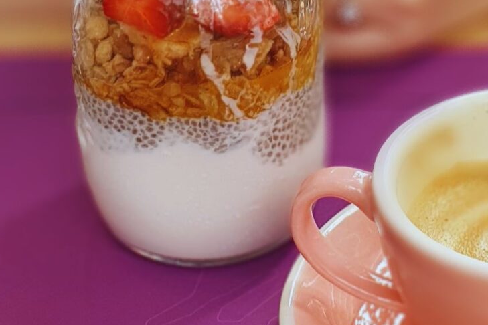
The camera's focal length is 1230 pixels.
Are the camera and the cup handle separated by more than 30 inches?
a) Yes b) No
b)

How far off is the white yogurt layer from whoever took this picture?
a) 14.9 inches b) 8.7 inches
a)

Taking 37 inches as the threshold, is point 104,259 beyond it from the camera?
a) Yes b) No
b)

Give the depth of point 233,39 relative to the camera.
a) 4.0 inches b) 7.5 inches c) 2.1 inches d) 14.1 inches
d)

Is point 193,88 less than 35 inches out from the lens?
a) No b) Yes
b)

